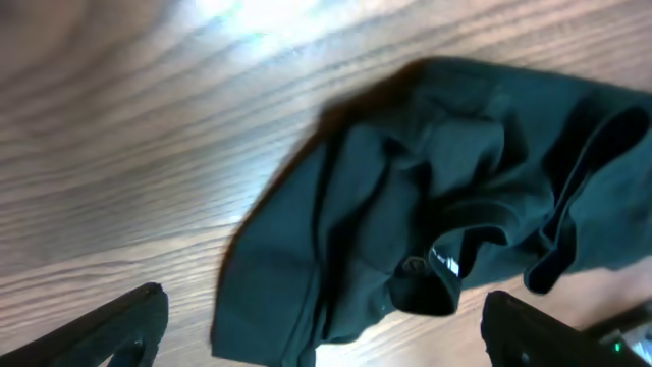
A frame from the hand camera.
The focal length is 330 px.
Input: left or right to line up w/ the black cloth near (481, 184)?
Output: Going by the photo, right.
Input: Given the gripper's current pointing direction, how far ahead of the fingertips is the black cloth near (481, 184)?
Output: Approximately 9.5 cm.
